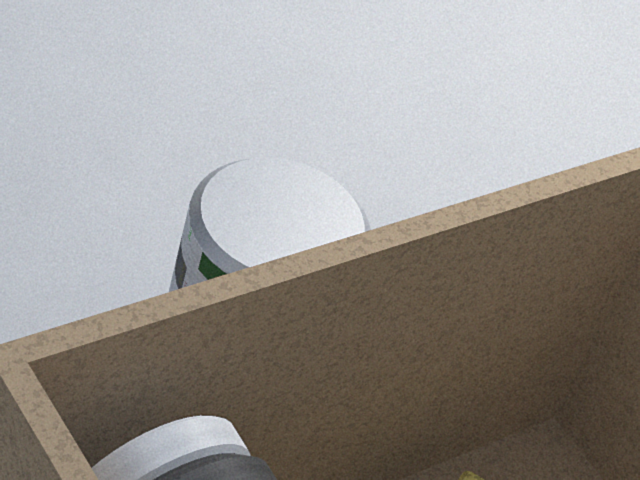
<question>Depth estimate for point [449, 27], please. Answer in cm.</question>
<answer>98.4</answer>
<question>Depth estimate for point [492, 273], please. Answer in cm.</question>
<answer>66.0</answer>
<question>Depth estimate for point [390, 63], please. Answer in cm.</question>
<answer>95.0</answer>
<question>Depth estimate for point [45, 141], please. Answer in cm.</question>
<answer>84.9</answer>
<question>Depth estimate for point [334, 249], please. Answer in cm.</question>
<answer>59.9</answer>
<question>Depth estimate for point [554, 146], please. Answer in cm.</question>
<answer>93.2</answer>
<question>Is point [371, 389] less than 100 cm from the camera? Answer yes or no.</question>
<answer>yes</answer>
